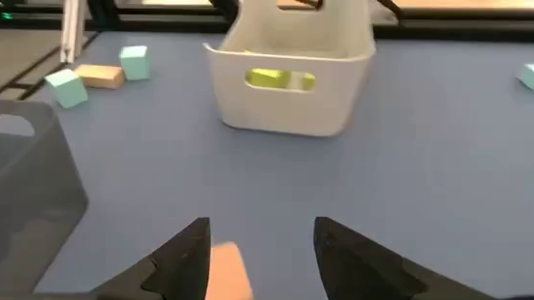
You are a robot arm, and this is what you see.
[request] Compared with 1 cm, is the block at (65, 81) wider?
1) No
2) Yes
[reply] 2
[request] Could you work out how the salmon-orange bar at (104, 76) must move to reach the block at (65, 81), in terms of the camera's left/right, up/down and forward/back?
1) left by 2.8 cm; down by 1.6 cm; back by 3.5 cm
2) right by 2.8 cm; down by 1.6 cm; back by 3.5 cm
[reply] 1
